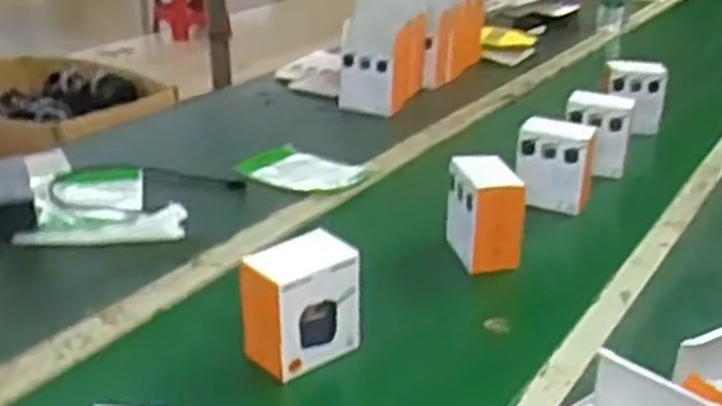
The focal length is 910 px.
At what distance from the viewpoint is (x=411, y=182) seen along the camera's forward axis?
1235 mm

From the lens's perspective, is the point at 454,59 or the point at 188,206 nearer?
the point at 188,206

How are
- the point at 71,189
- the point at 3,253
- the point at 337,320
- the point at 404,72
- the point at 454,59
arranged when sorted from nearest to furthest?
the point at 337,320 → the point at 3,253 → the point at 71,189 → the point at 404,72 → the point at 454,59

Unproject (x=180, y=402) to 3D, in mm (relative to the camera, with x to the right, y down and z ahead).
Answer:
(-167, 186, 860)

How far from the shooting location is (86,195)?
1209 millimetres

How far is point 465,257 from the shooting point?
110.5cm

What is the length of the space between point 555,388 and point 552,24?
1.506m

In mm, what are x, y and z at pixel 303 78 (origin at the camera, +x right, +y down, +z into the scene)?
(-101, -227, 1709)

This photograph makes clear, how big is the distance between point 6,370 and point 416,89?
99.3 cm

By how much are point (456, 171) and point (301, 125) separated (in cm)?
54.6

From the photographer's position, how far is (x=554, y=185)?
4.017 feet

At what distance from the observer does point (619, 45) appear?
2.255m

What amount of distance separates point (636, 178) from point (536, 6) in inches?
34.78

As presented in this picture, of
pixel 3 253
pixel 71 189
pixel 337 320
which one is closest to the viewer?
pixel 337 320

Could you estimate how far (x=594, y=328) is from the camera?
0.933 metres

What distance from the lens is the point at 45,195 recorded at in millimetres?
1197

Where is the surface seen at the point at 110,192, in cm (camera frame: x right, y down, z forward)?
(-32.0, -1.2, 122.1)

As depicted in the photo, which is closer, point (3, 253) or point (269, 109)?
point (3, 253)

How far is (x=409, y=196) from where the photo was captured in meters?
1.218

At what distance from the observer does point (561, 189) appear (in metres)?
1.223

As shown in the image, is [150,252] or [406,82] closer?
[150,252]

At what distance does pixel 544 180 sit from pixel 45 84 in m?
1.649

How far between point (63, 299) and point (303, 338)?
1.192 ft
